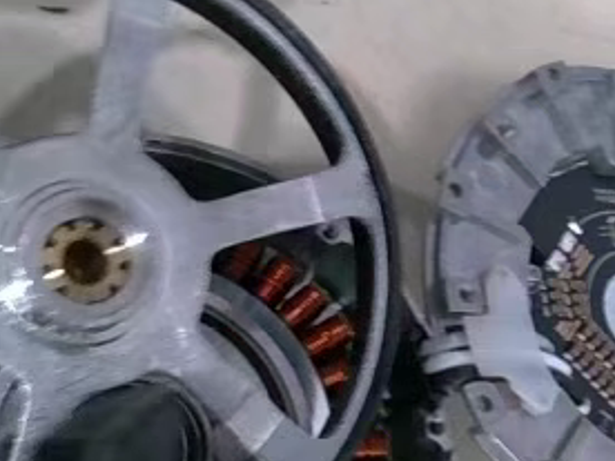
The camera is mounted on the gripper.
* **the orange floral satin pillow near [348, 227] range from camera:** Orange floral satin pillow not found.
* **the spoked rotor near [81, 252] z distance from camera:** 0.103 meters.
